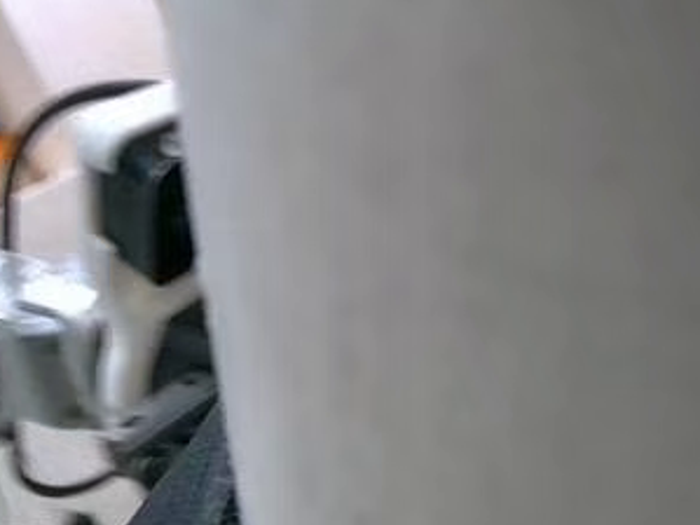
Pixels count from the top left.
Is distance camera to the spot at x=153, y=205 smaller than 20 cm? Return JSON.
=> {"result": false}
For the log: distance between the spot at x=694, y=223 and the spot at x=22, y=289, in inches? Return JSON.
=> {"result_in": 14.1}
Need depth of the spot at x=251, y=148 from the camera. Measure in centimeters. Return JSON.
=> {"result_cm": 5.5}
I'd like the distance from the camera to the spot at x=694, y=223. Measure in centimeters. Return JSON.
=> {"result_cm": 4.4}
